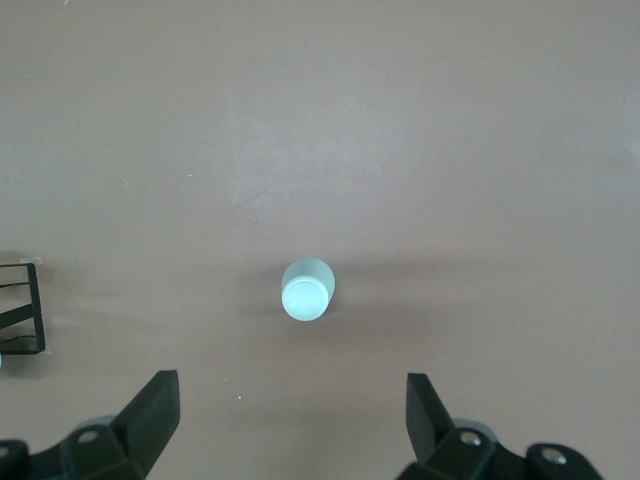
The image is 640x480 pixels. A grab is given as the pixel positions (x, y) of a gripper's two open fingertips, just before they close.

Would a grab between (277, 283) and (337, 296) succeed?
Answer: Yes

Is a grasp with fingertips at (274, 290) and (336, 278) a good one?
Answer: Yes

